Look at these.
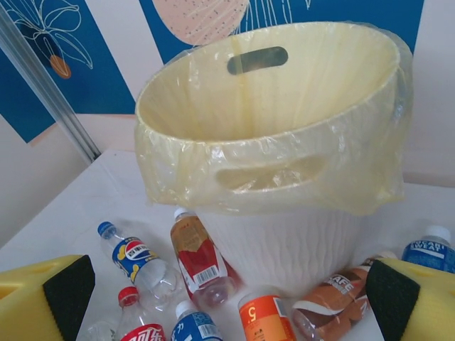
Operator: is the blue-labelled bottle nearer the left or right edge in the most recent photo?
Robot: left
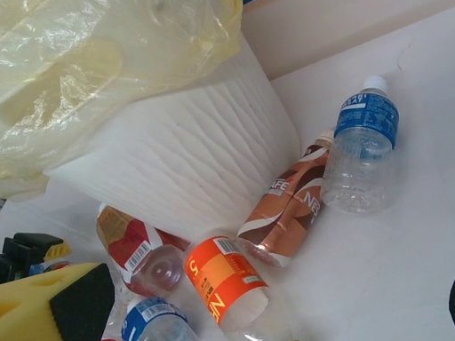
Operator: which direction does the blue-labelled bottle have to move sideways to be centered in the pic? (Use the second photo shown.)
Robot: left
